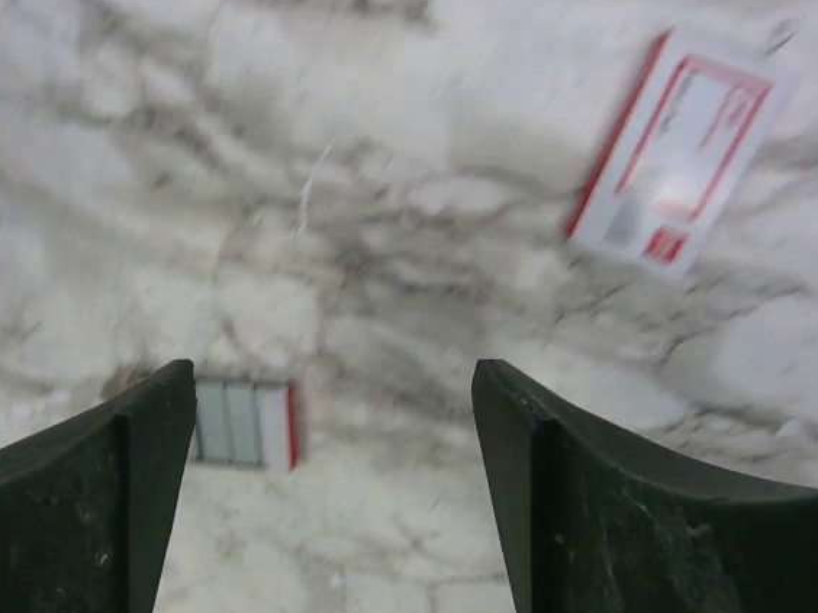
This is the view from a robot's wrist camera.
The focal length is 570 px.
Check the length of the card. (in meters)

0.071

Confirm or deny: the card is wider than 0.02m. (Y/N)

Y

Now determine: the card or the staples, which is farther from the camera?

staples

